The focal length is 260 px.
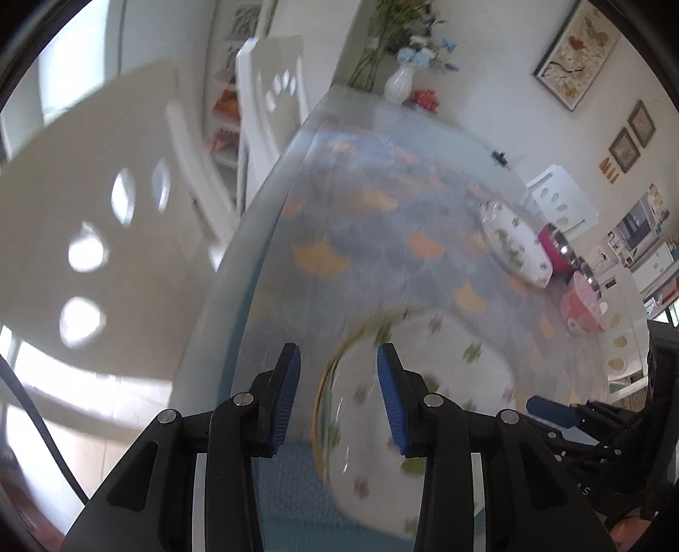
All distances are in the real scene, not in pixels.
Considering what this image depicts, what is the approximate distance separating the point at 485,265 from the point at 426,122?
619mm

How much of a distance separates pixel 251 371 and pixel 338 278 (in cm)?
12.1

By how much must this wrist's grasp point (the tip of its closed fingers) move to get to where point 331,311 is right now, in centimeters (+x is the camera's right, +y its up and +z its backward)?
(-0.5, 0.9, -10.2)

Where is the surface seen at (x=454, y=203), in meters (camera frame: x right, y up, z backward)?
(0.208, 0.141, -0.415)

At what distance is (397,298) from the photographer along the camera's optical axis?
0.262 metres

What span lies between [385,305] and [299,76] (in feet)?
2.190

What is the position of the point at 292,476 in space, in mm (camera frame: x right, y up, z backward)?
(-32, -139, -149)

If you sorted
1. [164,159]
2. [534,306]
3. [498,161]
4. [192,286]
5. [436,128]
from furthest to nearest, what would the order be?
[498,161], [436,128], [534,306], [192,286], [164,159]

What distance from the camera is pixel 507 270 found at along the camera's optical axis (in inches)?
14.21

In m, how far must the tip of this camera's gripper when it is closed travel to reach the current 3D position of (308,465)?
0.103

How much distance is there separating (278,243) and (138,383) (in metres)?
0.217

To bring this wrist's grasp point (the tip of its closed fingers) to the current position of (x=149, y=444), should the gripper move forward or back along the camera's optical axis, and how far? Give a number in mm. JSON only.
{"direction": "back", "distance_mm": 81}

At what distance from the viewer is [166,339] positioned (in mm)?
255

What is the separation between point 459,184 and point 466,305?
32.0 centimetres

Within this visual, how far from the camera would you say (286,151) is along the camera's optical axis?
1.196 feet

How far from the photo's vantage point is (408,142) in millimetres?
525

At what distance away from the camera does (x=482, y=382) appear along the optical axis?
7.45 inches

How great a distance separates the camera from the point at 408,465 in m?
0.154

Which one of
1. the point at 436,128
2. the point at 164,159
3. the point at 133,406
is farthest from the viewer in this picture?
the point at 436,128

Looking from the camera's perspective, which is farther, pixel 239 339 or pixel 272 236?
pixel 272 236

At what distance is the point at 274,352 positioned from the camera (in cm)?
19.7

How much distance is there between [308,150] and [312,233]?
18.6 centimetres

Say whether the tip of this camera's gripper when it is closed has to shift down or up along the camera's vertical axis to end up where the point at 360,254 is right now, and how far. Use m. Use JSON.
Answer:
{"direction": "up", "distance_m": 0.066}

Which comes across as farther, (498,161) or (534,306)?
(498,161)

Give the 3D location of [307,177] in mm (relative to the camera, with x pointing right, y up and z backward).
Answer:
(-40, 142, -330)

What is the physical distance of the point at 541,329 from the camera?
1.035ft

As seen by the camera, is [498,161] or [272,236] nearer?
[272,236]
